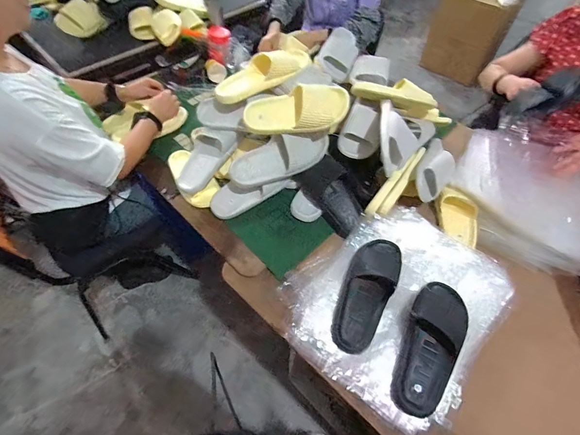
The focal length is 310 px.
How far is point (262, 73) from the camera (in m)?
0.782
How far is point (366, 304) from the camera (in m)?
0.688
